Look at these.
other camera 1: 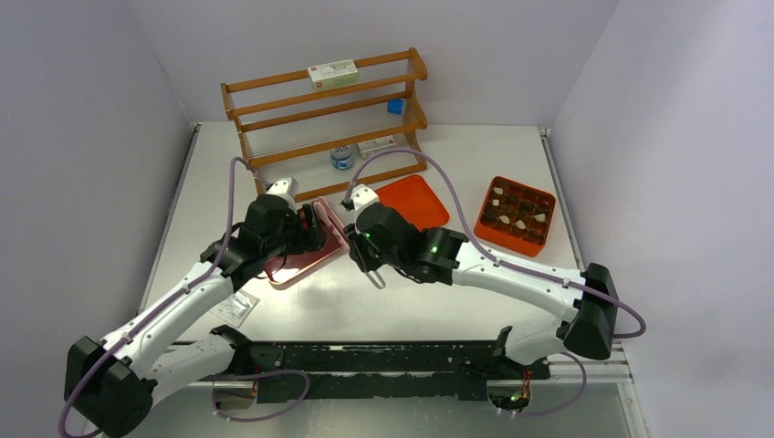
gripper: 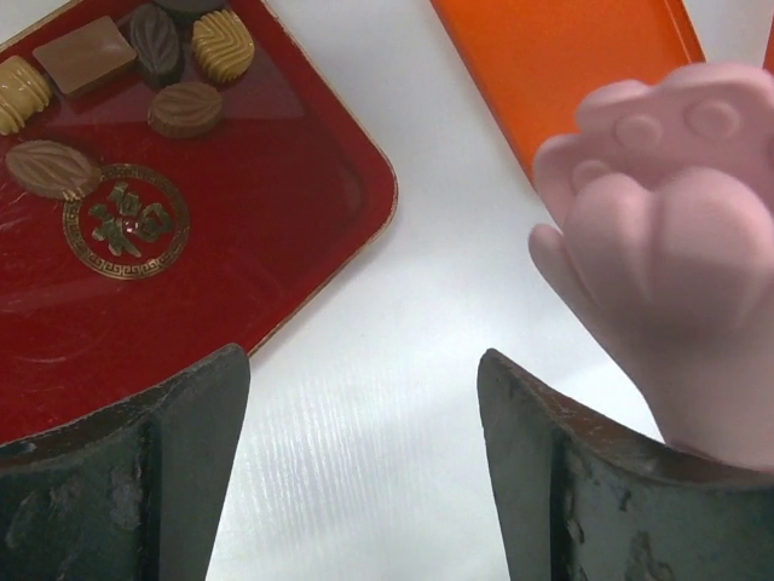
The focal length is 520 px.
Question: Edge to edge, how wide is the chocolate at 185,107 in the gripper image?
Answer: Probably around 3.4 cm.

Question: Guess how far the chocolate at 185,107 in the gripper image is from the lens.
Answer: 24.9 cm, roughly.

